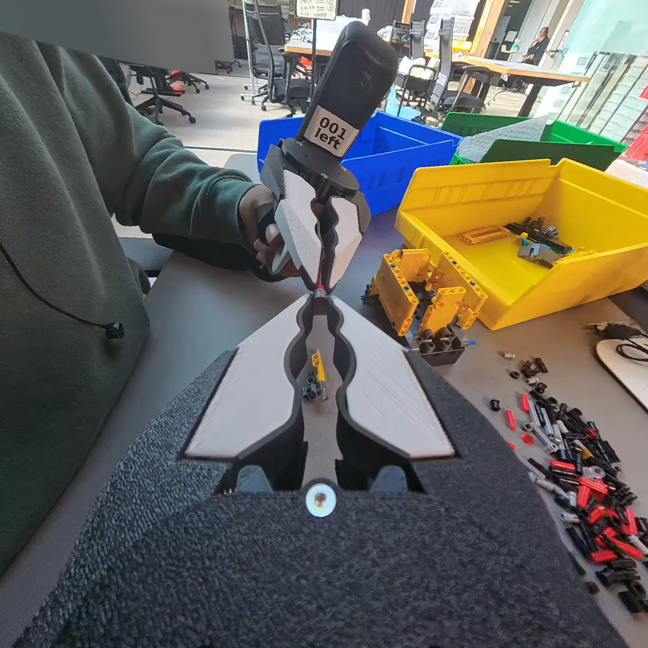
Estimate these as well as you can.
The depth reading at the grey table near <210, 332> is 27.5cm.
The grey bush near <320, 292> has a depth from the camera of 14.7cm.
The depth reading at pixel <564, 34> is 401.3cm.
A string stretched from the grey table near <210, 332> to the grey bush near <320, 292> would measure 17.3cm.
